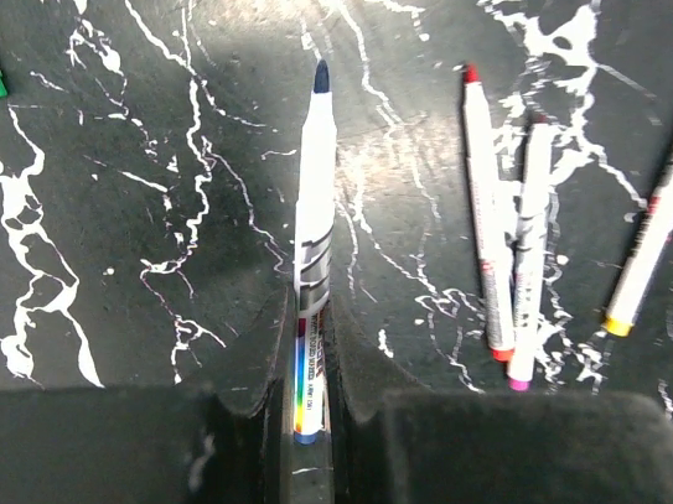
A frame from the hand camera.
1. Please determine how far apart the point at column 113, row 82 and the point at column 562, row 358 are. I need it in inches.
9.4 in
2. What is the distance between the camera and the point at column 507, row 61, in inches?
7.4 in
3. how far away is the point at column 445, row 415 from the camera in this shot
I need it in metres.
0.034 m
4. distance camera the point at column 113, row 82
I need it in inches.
6.6 in
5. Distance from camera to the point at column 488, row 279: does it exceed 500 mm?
No
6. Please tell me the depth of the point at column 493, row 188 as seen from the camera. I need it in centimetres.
20.2 cm
